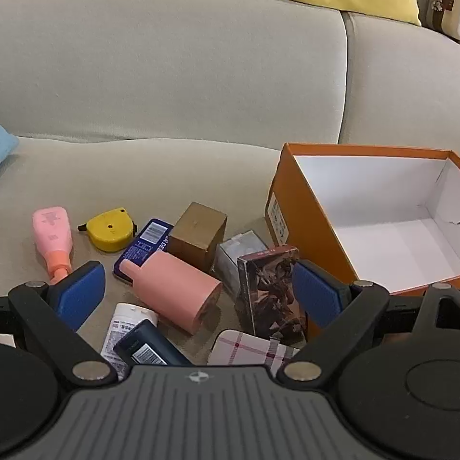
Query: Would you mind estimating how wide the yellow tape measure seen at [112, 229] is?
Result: 0.053 meters.
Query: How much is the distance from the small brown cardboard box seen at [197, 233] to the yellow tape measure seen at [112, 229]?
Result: 0.100 meters.
